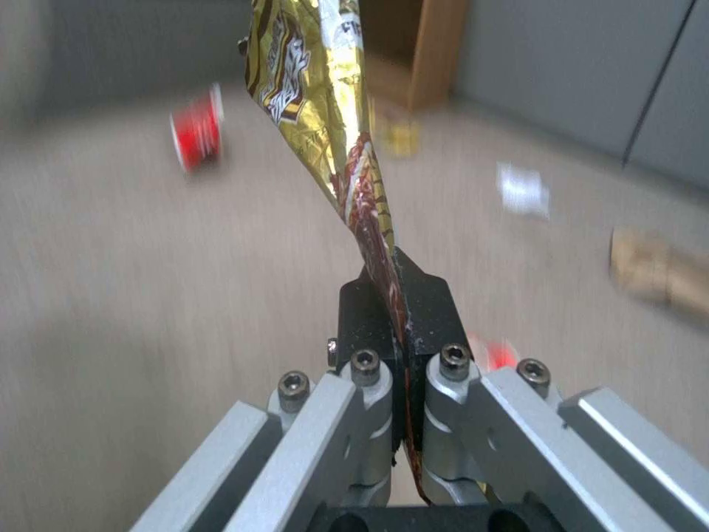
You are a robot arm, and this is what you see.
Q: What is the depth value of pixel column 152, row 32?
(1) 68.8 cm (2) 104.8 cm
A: (1)
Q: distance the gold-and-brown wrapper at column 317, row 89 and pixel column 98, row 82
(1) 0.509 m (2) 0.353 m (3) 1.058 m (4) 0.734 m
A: (4)
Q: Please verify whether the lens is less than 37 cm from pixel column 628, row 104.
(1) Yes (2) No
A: (2)
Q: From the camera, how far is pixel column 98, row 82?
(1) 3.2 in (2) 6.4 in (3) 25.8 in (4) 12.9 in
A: (3)
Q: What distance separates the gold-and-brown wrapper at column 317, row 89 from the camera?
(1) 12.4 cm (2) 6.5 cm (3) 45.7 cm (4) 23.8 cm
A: (1)
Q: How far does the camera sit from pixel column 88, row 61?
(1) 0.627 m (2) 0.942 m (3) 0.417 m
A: (1)
